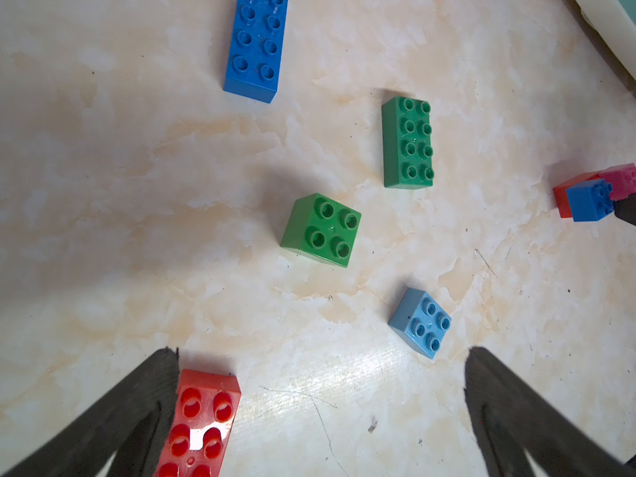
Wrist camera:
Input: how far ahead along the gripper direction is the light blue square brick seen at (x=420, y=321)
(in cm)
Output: 8.7
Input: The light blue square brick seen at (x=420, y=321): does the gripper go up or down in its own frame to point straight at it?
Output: down
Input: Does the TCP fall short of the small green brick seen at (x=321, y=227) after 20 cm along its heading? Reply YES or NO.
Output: NO.
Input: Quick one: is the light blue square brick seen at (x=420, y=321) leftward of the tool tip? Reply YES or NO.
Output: NO.
